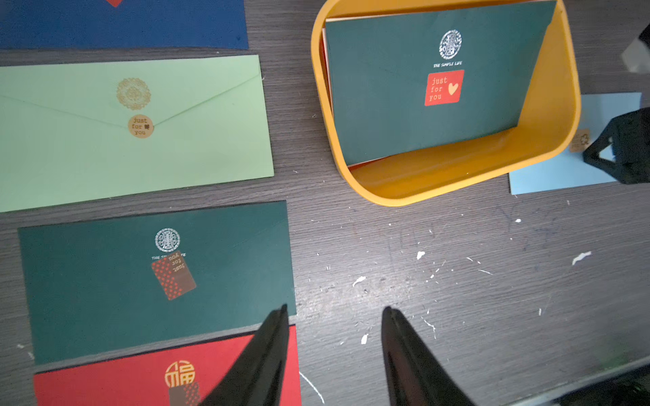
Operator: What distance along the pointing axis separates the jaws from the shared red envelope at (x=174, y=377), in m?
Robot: Around 0.05 metres forward.
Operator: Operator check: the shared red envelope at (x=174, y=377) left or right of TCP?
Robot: That's left.
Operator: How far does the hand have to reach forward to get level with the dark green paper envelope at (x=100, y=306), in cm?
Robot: Approximately 7 centimetres.
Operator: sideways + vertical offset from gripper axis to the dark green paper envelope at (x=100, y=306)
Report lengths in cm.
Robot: It's 20 centimetres left and 8 centimetres down.
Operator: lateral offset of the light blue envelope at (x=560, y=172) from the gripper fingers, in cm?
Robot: My estimate is 30 centimetres right.
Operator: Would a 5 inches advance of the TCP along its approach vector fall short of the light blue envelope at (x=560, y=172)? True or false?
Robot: True
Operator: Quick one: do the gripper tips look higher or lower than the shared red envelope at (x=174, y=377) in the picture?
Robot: In the picture, the gripper tips appear higher than the shared red envelope at (x=174, y=377).
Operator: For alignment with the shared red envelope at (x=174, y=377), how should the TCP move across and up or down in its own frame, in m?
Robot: You'd move 0.14 metres left and 0.15 metres down.
